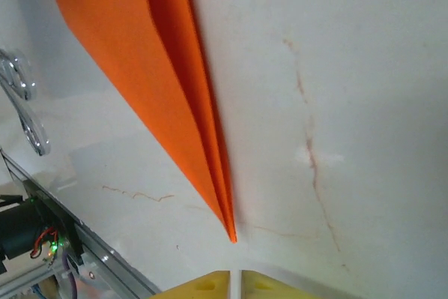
fingertip-to-orange paper seen at column 141, row 40 lateral offset: left by 31 mm
Wrist-cam up/down from the tool axis toward the orange paper seen at column 141, row 40: up
fingertip plane to the orange paper seen at column 141, row 40: 36 mm
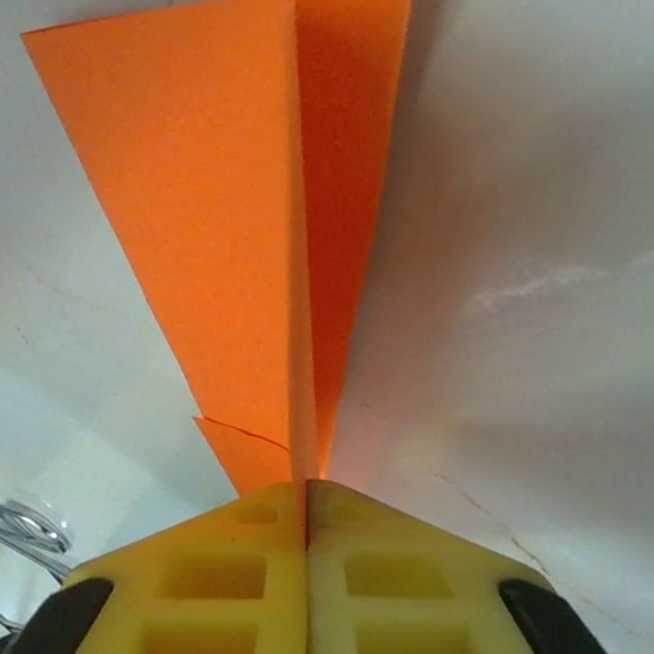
fingertip-to-paper seen at column 192, row 107 lateral offset: left by 18 mm
Wrist-cam up/down from the tool axis toward the paper seen at column 192, row 107: up
fingertip plane to the paper seen at column 192, row 107: 31 mm
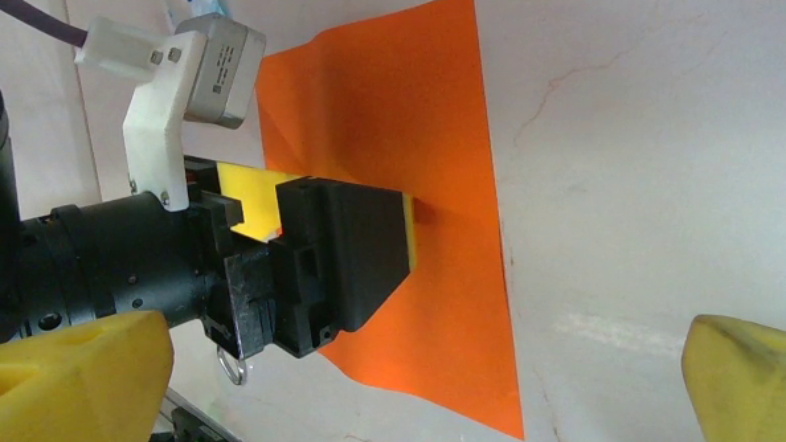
fingertip-to-orange sheet seen at column 375, row 105 lateral offset: left by 26 mm
fingertip plane to the orange sheet seen at column 375, row 105: 178 mm
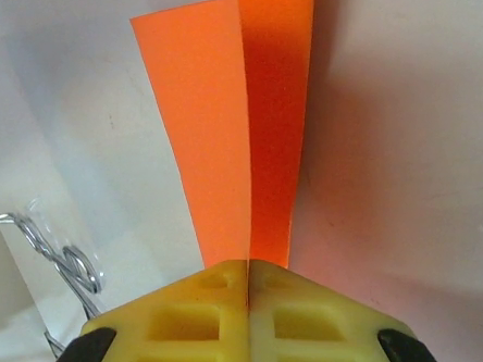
fingertip-to-paper seen at column 225, row 58 lateral offset: left by 6 mm
fingertip plane to the paper seen at column 225, row 58: 43 mm
